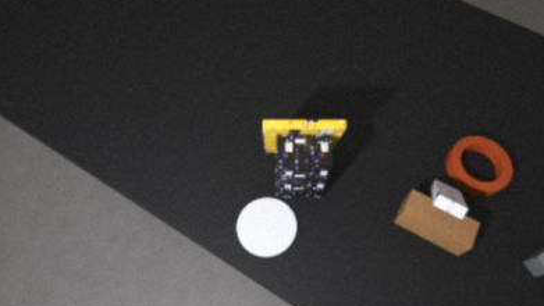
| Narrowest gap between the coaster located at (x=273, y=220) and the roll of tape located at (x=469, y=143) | 294 millimetres |
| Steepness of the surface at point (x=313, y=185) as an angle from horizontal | 90° |
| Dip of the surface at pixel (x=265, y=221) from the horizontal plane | 0° |
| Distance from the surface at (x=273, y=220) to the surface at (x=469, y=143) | 384 millimetres |
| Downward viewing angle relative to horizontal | 63° |
